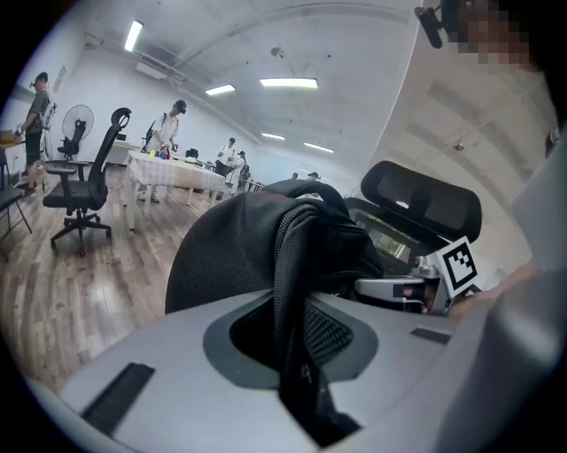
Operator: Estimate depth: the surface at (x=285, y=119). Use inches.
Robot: 183.6 in
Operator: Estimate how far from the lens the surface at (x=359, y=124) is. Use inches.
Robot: 126.2 in
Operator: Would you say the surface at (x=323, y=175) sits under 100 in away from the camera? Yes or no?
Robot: no
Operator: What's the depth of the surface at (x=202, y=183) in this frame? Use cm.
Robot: 154.1 cm
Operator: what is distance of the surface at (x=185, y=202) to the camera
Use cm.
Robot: 227.7 cm
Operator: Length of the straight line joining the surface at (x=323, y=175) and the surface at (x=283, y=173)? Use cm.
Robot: 184.2 cm
